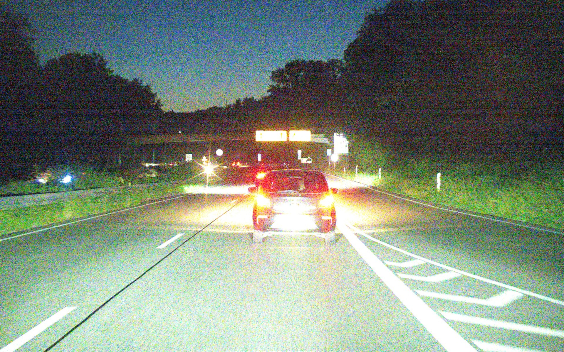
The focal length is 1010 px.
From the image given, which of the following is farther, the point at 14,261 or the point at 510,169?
the point at 510,169

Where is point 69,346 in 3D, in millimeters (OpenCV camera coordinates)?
(-1757, 1444, 8407)

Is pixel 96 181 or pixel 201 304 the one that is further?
pixel 96 181

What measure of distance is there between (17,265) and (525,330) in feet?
28.5

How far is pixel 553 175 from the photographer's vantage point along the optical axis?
36.0 m

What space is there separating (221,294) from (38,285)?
2445mm

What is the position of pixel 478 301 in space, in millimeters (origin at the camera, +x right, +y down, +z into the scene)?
(2307, 1499, 11718)

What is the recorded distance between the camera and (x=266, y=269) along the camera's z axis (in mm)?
15271

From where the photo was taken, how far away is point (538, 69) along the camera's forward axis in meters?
29.9

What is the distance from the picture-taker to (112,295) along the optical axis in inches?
463

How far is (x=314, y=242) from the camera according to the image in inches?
796

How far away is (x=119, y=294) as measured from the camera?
11781 mm

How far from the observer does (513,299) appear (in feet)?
39.2

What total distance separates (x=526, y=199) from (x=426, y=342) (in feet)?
79.3

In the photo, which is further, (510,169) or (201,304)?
(510,169)

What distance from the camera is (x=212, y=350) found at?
8347 millimetres

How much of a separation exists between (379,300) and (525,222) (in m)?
16.0

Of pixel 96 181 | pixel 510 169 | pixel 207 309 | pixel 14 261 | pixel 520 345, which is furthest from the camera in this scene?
pixel 510 169

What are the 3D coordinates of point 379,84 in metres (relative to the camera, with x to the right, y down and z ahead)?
(7.60, -6.70, 76.90)

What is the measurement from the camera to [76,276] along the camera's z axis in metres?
13.8

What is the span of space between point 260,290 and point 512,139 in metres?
29.7

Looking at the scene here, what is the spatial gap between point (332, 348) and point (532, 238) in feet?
44.8

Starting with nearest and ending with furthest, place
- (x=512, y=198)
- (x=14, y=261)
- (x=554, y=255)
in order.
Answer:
(x=14, y=261) → (x=554, y=255) → (x=512, y=198)
